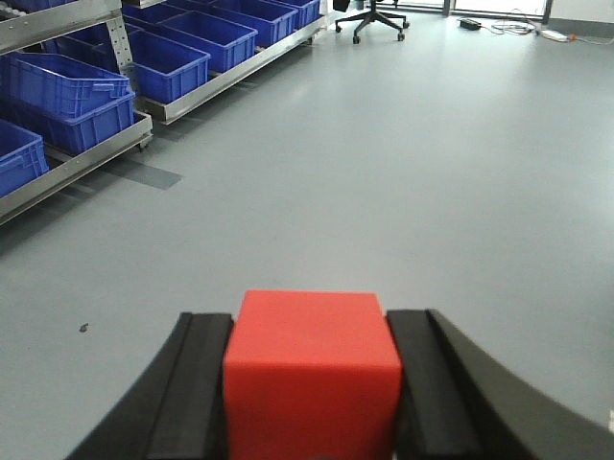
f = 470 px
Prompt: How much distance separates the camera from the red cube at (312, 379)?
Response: Approximately 0.1 m.

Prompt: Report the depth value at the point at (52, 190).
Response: Approximately 1.8 m.

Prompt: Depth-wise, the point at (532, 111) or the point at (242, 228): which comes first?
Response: The point at (242, 228).

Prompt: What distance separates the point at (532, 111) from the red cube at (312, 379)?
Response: Approximately 2.7 m.

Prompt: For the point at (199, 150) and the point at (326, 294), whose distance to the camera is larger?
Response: The point at (199, 150).

